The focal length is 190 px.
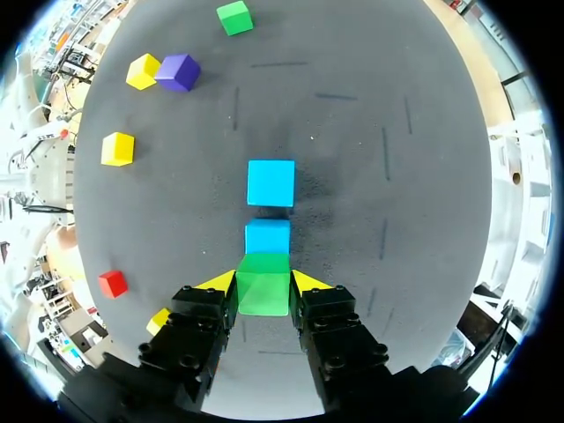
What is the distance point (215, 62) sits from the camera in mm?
143

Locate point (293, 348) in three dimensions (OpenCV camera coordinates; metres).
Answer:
(0.026, 0.159, 0.162)

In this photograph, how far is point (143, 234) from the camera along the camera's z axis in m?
0.17

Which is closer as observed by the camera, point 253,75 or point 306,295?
point 306,295

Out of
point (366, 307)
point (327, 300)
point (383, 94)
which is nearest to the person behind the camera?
point (327, 300)

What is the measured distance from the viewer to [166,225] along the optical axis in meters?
0.16

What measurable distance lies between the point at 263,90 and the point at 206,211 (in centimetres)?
11.8

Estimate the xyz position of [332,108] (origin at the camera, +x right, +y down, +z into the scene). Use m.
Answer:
(0.052, -0.081, 0.135)

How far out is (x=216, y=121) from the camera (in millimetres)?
148

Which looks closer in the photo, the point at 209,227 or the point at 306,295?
the point at 306,295

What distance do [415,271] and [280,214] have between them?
151 mm

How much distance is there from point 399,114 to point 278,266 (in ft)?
0.55

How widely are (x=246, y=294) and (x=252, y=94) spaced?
154mm

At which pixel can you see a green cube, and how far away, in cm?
(265, 284), 9.0 cm

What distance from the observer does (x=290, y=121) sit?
0.14 meters

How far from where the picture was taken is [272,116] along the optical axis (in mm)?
142

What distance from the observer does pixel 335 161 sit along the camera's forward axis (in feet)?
0.46

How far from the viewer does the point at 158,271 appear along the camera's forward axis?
0.565 feet
